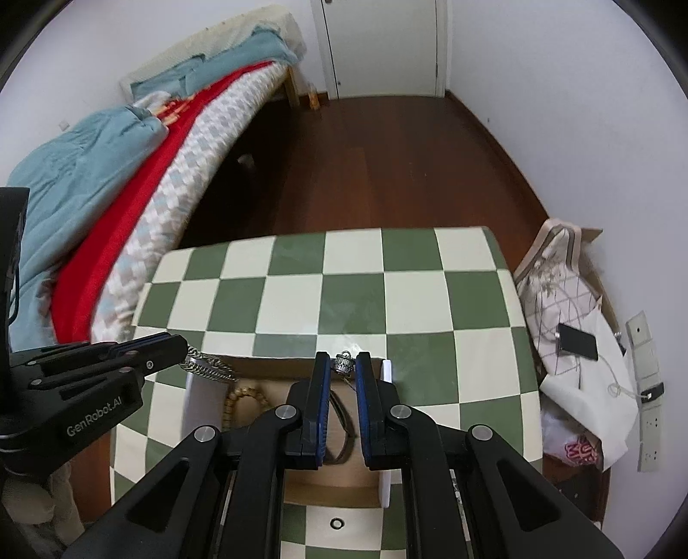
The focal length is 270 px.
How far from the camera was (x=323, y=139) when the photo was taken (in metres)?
1.33

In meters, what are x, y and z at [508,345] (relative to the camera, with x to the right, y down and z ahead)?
(0.186, 0.060, 0.252)

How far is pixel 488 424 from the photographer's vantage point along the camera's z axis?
215mm

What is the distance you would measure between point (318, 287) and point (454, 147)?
4.352ft

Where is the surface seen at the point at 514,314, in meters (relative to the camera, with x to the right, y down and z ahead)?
(0.206, 0.027, 0.268)

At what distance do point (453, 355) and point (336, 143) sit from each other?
4.460ft

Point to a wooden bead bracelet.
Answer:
(245, 398)

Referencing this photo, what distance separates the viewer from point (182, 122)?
653 millimetres

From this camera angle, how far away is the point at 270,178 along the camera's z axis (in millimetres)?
1183

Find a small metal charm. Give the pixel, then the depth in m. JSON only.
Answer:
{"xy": [344, 363], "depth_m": 0.128}

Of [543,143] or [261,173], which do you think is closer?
[543,143]

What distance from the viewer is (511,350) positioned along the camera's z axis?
0.25 m

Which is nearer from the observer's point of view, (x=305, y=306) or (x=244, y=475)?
(x=244, y=475)

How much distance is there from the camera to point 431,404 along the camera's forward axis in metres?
0.24

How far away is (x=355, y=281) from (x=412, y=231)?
0.11 metres

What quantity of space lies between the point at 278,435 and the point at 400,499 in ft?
0.70

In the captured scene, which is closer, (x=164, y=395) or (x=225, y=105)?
(x=164, y=395)

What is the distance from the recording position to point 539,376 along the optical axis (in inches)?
19.36

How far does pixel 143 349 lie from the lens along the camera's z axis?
0.401 feet
